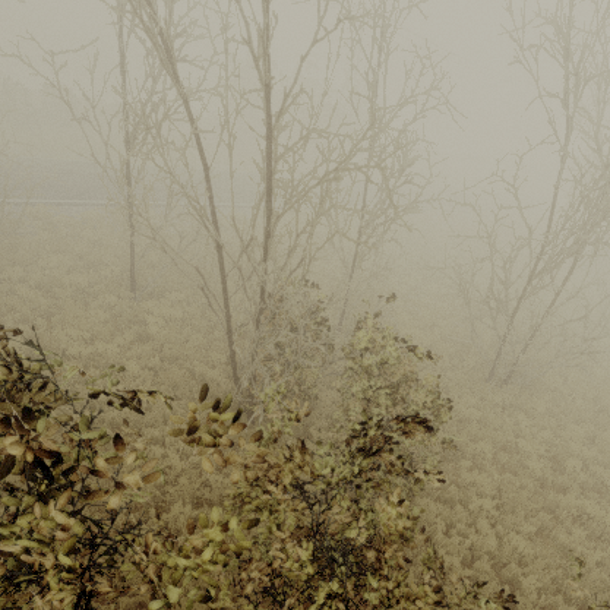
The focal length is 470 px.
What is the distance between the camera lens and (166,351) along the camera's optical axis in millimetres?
12503

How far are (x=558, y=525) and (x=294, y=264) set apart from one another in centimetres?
1341

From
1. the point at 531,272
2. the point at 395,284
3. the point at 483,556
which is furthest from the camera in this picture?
the point at 395,284

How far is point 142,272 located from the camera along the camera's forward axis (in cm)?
1634

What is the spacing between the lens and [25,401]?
298cm

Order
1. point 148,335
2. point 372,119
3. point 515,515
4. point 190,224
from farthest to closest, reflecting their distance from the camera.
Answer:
point 190,224 > point 148,335 > point 515,515 > point 372,119

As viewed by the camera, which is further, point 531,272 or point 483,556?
point 531,272

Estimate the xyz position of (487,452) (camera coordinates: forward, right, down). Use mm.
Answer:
(10279, 4319, 3489)

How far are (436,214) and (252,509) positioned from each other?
32.3 meters

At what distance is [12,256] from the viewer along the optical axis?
614 inches

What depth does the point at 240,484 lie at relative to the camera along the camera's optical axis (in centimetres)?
438

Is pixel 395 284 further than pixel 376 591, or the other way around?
pixel 395 284

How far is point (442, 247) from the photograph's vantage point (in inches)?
982

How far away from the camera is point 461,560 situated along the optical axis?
7.98 metres

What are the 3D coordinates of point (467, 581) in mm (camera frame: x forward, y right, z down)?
(4072, 1557, 2658)

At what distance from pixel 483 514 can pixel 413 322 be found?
8.67m

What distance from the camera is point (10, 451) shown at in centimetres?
173

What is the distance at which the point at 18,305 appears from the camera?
1303 centimetres

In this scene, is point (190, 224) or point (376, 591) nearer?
point (376, 591)

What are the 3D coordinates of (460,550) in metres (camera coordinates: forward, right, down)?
(7.94, 2.87, 4.56)

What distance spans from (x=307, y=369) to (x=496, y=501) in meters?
4.69
